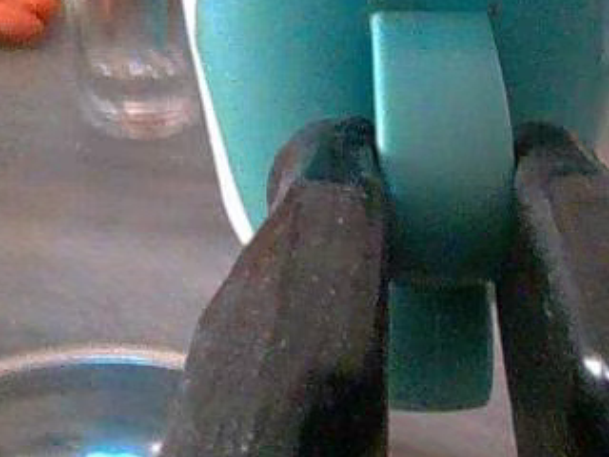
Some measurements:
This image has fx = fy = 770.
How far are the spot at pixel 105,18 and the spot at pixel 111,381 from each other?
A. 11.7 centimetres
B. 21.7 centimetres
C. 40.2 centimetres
B.
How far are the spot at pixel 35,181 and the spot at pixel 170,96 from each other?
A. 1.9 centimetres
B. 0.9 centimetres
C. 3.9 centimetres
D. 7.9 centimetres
D.
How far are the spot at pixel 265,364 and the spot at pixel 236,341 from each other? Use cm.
0.3 centimetres
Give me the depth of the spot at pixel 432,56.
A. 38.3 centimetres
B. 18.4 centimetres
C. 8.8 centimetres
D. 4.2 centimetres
C.
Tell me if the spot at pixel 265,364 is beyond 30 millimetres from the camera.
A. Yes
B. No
A.
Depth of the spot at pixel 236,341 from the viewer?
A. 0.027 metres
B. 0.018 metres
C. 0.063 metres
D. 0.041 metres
C.
